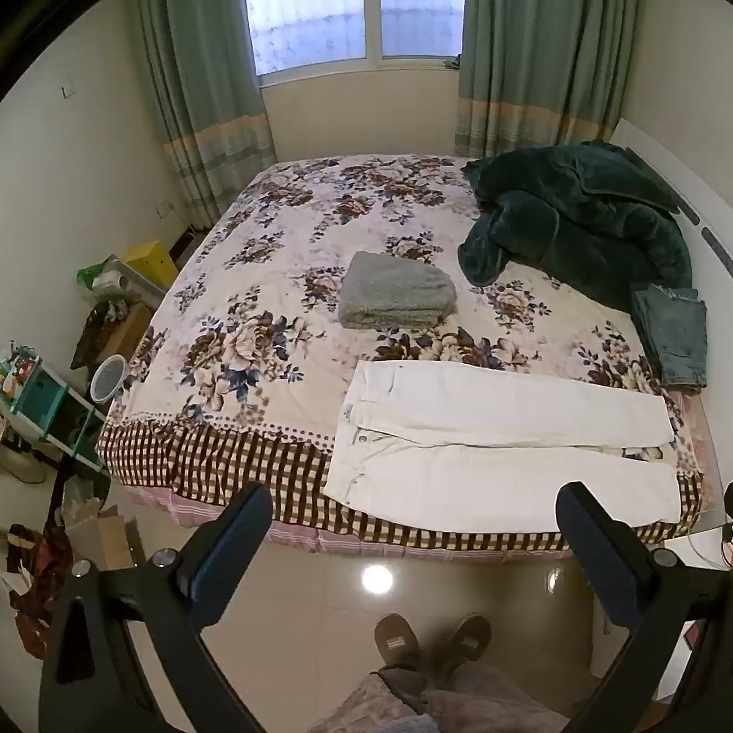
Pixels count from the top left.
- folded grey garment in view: Yep.
